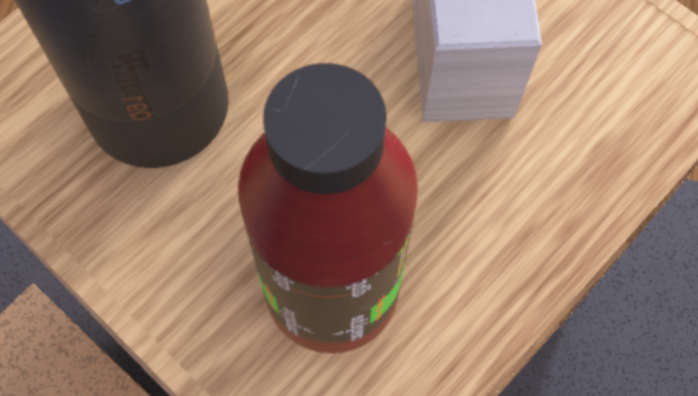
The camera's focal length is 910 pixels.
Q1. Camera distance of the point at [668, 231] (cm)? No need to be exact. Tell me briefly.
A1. Roughly 78 cm from the viewpoint.

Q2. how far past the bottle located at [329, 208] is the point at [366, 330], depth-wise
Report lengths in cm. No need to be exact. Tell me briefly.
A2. Something like 9 cm.

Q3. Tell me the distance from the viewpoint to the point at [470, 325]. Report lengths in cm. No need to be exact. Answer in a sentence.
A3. It's 34 cm away.

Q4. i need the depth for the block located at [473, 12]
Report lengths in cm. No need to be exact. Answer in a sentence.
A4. It's 33 cm away.

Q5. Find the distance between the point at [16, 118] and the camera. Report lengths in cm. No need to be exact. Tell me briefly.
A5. Roughly 38 cm from the viewpoint.

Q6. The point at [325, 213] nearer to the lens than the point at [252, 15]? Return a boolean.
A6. True

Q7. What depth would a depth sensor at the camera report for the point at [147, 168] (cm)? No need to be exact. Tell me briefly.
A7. 37 cm.

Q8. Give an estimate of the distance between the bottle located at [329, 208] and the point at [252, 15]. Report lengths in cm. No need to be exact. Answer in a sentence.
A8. My estimate is 19 cm.

